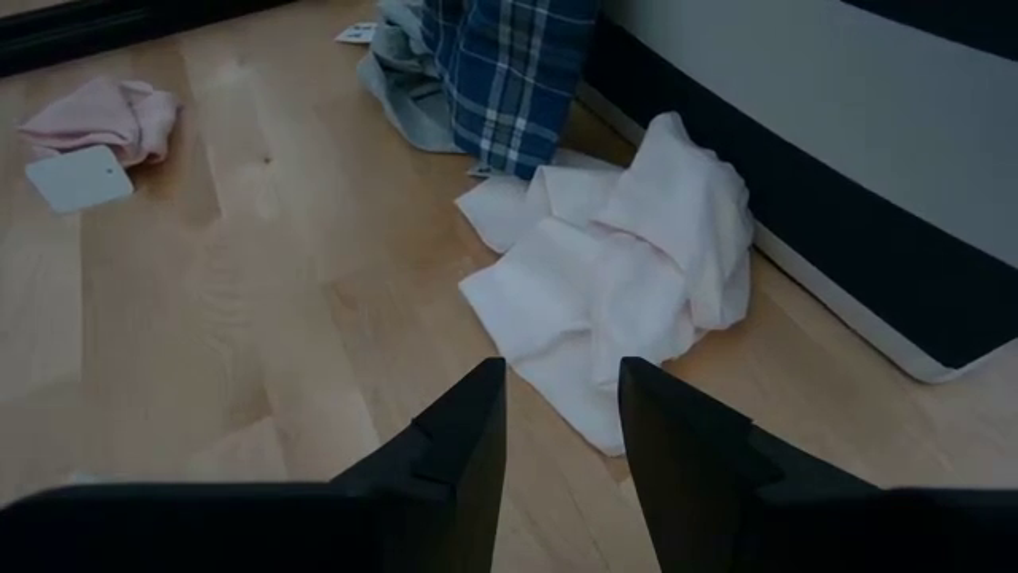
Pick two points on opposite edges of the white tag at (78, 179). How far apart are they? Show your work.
Physical size ≈ 3.5 cm
Opposite edges: (71, 153), (86, 206)
Apparent size = √((86 − 71)² + (206 − 153)²) = 55 px
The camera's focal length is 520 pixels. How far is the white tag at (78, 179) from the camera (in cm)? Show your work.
Distance = focal length × physical size / apparent size = 520 × 3.5 / 55 = 33.1 cm
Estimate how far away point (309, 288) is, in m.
0.298
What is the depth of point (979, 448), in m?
0.231
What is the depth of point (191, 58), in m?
0.460
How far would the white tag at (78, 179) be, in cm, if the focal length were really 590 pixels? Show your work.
Distance = focal length × physical size / apparent size = 590 × 3.5 / 55 = 37.5 cm
